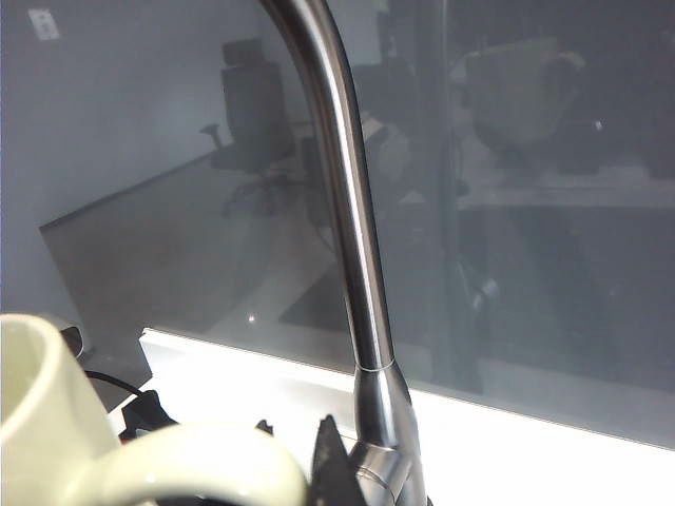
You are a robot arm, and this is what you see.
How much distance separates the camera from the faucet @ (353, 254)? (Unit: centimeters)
Approximately 26.2 cm.

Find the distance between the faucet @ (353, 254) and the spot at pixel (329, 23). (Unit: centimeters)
Around 11.4 cm.

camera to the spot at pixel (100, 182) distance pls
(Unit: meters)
Around 0.467 m.

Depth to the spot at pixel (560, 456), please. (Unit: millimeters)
The spot at pixel (560, 456) sits about 328 mm away.

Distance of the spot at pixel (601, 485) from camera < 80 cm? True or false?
true

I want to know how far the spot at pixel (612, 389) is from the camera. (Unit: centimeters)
Looks like 31.2 cm.

